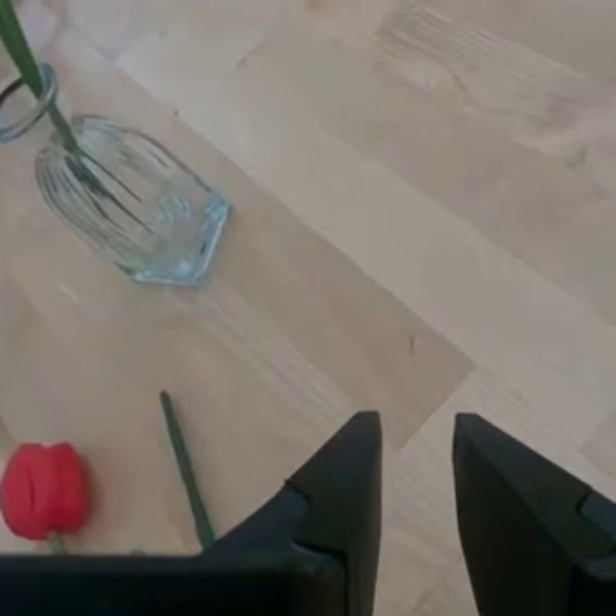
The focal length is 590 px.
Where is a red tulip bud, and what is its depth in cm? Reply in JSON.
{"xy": [44, 482], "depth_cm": 25.7}
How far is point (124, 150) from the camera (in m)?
0.26
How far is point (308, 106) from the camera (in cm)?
33.0
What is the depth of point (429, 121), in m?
0.30
